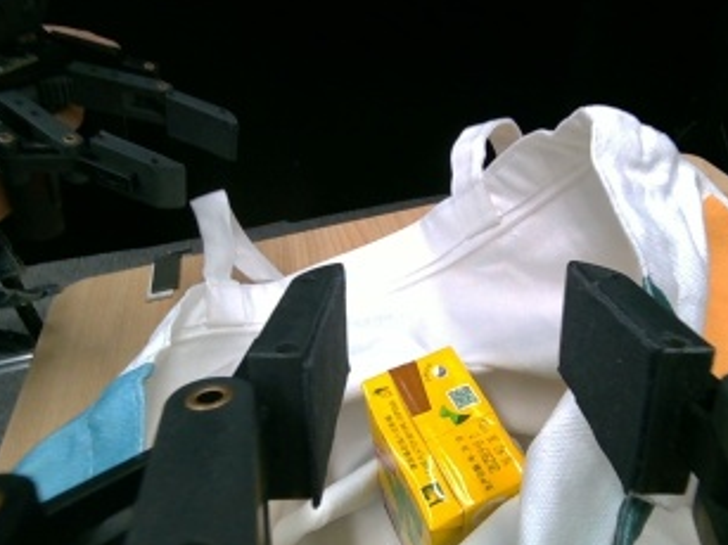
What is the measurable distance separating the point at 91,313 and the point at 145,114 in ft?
0.630

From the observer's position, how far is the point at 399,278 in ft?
1.070

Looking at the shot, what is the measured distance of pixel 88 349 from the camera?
0.383 meters

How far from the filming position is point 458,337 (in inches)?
10.95

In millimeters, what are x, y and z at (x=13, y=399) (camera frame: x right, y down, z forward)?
(-768, 279, 1207)

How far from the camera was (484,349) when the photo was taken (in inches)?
10.11

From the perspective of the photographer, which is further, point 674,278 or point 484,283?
point 484,283

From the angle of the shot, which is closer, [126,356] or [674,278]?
[674,278]

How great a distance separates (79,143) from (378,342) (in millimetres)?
169

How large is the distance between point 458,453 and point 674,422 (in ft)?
0.368

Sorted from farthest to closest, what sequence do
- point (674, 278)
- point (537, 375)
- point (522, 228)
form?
point (522, 228) > point (537, 375) > point (674, 278)

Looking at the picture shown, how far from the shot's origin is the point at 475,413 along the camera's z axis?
0.602ft

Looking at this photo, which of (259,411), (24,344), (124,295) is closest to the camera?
(259,411)

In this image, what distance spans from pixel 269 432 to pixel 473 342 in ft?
0.682

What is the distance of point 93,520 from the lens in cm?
6.5

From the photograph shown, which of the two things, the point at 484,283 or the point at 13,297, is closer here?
the point at 484,283

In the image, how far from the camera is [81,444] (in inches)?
6.99

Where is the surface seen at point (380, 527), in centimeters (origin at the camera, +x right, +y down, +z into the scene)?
(0.9, 13.0, 26.4)

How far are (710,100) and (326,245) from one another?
1.174 meters

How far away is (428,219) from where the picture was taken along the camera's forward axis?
319mm

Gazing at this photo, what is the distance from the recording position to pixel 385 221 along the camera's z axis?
456 millimetres

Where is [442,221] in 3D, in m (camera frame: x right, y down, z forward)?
(0.048, -0.031, 0.311)

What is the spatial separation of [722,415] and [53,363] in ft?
1.348
